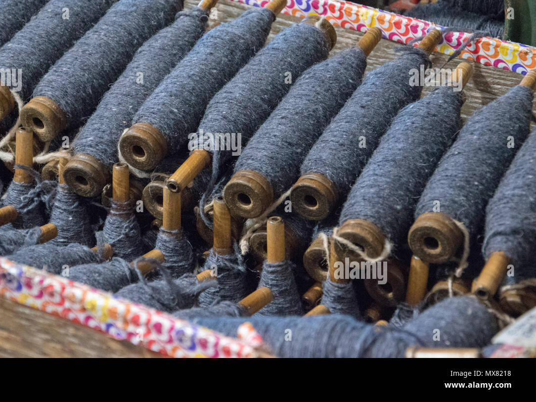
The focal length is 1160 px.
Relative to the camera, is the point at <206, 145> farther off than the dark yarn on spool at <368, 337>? Yep
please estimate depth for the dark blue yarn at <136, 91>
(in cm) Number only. 72.2
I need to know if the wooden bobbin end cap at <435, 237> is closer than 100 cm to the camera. Yep
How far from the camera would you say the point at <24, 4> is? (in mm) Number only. 804
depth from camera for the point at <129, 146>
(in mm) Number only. 681
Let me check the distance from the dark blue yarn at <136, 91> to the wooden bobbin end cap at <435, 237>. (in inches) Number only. 8.7
